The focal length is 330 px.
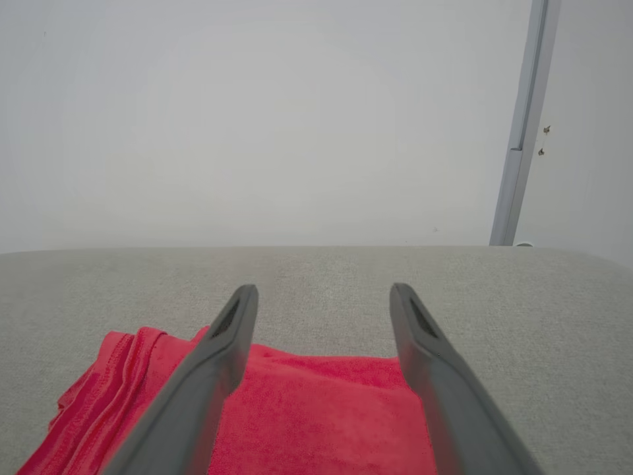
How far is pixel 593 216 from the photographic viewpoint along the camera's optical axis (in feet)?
1.937

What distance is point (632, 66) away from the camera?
0.481m

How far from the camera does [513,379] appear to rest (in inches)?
9.51

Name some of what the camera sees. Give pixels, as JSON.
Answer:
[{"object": "garment", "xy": [317, 412]}]

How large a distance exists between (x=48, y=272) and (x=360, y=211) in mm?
507

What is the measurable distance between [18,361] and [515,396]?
0.424 m

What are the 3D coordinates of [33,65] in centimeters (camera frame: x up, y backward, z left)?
(29.6, -53.3, 48.5)

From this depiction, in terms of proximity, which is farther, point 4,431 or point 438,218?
point 438,218

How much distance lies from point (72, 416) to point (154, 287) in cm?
20.1

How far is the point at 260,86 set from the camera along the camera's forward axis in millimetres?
538

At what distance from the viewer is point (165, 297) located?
0.358 meters

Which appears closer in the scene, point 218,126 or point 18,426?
point 18,426

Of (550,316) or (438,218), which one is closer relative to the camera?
(550,316)

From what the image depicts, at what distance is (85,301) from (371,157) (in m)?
0.474

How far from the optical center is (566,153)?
0.546 meters

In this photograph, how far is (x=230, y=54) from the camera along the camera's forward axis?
1.698 feet

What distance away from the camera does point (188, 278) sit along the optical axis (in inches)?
15.48

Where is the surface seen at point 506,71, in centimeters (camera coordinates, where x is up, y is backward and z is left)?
(26.0, -50.1, -29.8)
